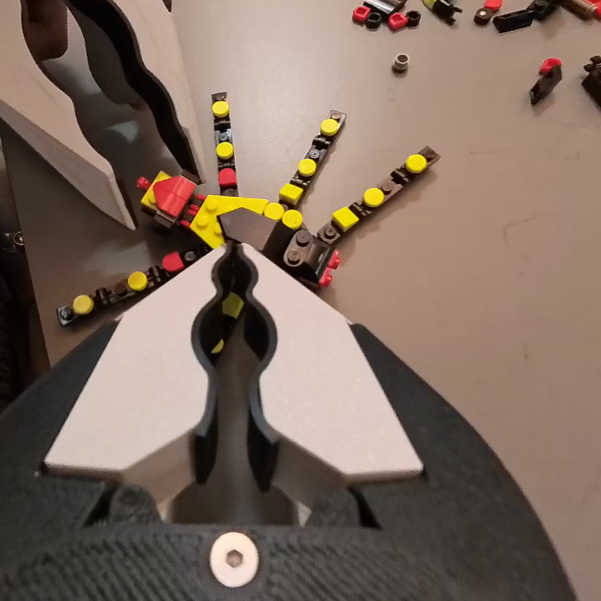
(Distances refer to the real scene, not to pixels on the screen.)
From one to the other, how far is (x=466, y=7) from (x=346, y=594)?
0.872ft

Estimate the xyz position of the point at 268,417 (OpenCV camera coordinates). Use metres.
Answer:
(-0.006, 0.021, 0.074)

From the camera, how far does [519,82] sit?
207 millimetres

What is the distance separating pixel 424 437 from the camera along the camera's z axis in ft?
0.245

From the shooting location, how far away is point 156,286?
16.2 cm

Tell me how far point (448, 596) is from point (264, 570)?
21 mm

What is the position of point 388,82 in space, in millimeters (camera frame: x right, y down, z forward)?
(42, -109, 205)

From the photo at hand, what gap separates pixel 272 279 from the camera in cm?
11.1

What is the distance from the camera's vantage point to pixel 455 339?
0.170 metres

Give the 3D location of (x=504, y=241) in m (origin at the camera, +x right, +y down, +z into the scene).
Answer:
(0.083, -0.025, 0.183)

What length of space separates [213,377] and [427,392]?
0.137 feet

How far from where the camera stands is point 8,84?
11.0 cm

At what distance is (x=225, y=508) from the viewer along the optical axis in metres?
0.147

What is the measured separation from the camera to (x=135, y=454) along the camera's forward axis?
0.209ft

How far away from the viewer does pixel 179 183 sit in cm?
15.7

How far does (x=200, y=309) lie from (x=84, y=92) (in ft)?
0.575
